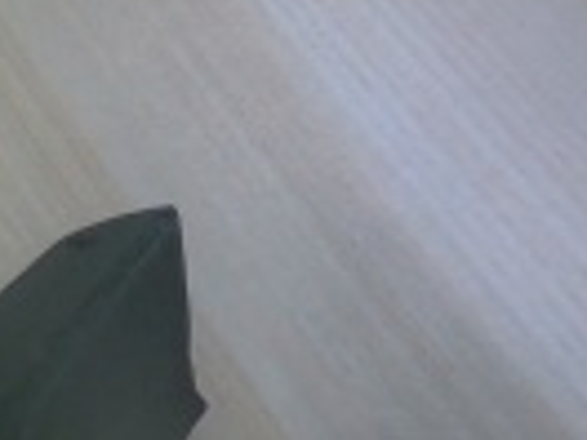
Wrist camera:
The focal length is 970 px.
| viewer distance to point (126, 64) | 15.5 cm |
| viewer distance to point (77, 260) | 9.0 cm |
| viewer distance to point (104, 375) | 8.2 cm |
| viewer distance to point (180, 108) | 15.0 cm |
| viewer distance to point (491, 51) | 14.2 cm |
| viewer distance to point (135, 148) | 14.9 cm |
